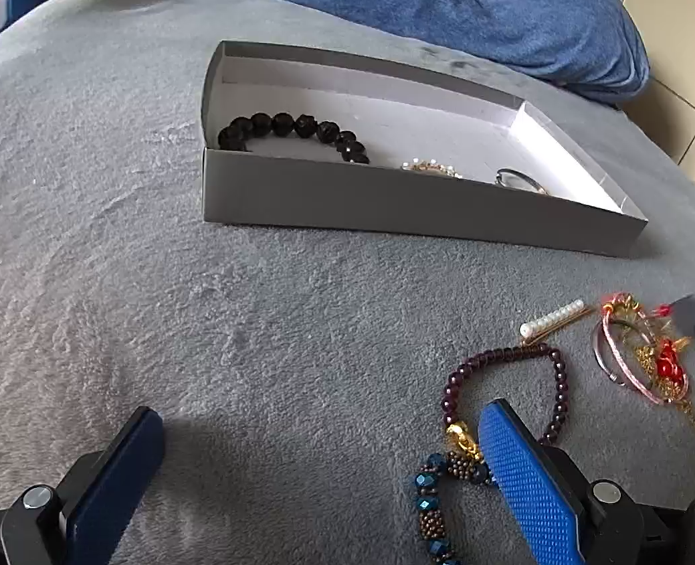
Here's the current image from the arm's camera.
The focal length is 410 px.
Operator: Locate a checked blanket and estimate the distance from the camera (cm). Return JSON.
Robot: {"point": null, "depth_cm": null}
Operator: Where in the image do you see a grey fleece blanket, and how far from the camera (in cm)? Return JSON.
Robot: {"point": [23, 290], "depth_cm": 11.9}
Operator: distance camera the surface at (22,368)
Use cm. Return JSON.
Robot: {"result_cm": 10.0}
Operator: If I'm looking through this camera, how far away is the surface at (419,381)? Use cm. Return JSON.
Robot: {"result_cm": 14.1}
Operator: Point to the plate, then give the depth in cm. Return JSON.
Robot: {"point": null, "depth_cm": null}
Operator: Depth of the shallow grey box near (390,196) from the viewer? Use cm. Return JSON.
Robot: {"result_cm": 17.6}
